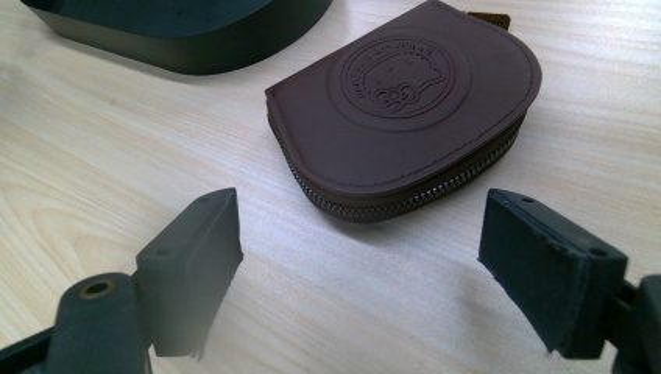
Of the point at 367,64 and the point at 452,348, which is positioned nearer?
the point at 452,348

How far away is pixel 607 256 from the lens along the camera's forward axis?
0.062 m

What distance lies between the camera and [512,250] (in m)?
0.082

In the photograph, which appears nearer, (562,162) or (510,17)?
(562,162)

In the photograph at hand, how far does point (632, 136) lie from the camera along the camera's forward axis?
0.450ft

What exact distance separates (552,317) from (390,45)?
0.408 feet

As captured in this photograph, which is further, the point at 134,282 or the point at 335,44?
the point at 335,44

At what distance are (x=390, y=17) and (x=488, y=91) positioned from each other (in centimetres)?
10.2

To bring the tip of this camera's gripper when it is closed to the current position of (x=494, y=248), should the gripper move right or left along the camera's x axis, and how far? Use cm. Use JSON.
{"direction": "right", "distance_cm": 3.5}

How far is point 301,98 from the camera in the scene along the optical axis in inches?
5.89

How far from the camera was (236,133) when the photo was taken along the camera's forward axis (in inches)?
7.32

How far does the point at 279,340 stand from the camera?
0.129 m

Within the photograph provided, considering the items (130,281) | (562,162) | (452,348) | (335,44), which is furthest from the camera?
(335,44)

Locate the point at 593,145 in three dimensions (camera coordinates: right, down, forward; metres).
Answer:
(0.109, -0.017, 0.139)

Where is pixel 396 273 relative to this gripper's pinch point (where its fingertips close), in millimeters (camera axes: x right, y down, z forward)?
(17, 27, 20)

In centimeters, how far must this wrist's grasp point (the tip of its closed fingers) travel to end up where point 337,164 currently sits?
2.3

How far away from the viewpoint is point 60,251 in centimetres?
17.3

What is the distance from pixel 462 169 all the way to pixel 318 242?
65 mm

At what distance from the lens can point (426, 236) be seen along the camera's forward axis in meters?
0.136

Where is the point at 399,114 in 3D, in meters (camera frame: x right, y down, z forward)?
(0.027, -0.028, 0.133)

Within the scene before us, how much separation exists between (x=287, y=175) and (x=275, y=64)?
82mm

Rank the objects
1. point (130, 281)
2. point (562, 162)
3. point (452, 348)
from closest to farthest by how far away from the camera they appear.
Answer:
point (130, 281) → point (452, 348) → point (562, 162)

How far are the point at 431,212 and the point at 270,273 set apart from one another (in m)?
0.072

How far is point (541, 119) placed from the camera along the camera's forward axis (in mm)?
150

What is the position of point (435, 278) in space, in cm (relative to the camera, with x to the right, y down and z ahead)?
(4.0, 3.5, 12.8)

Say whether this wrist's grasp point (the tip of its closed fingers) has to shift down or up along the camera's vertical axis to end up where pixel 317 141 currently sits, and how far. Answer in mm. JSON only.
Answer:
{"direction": "up", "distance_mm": 25}

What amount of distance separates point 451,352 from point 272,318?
0.221ft
